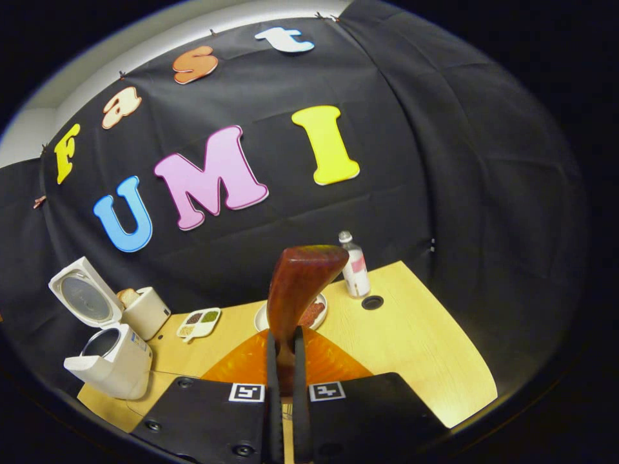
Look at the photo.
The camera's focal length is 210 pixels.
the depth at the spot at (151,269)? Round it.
Depth: 26 in.
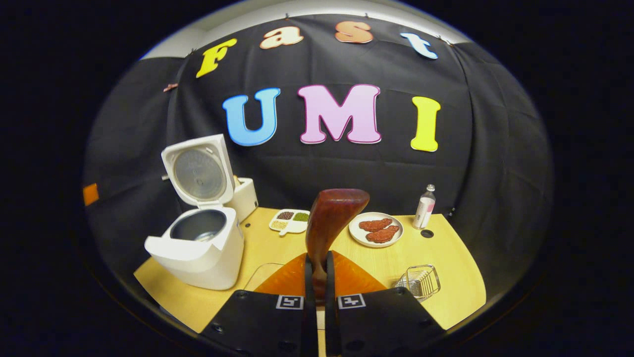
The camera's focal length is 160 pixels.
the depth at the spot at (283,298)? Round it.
Depth: 2 in.
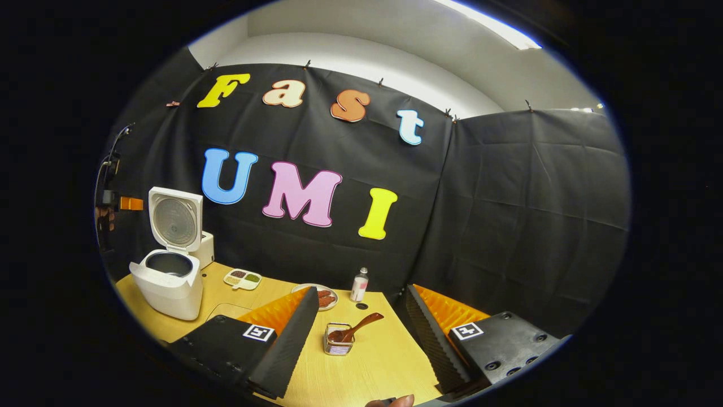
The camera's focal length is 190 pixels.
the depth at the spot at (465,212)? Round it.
Depth: 35 in.
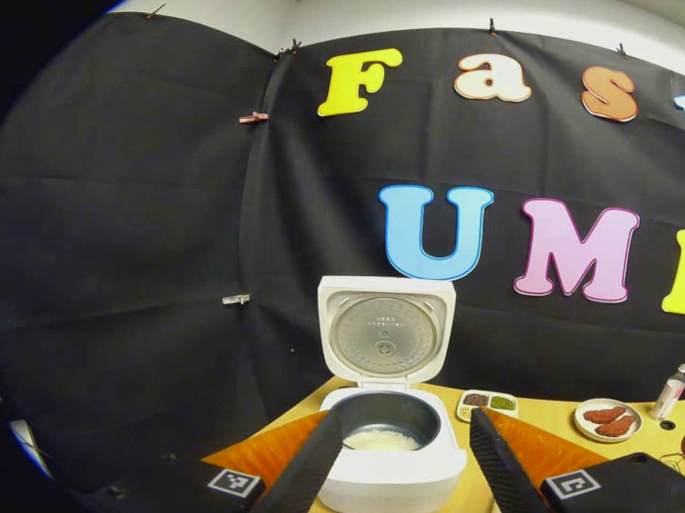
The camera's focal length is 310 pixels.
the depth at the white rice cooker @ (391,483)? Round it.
Depth: 10 in.
